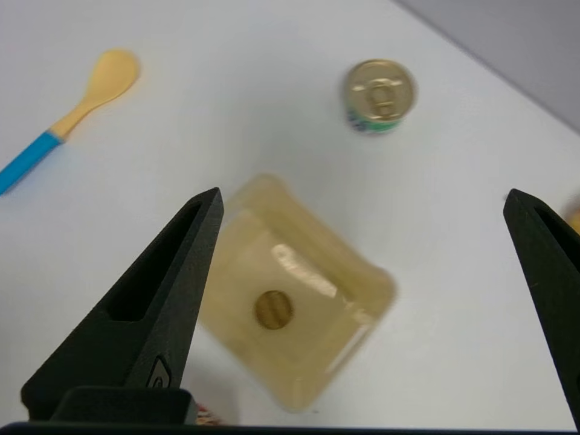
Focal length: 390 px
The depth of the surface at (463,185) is 377 millimeters.
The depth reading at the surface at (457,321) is 348 millimeters.
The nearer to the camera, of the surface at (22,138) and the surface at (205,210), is the surface at (205,210).
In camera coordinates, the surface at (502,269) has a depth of 358 millimeters.
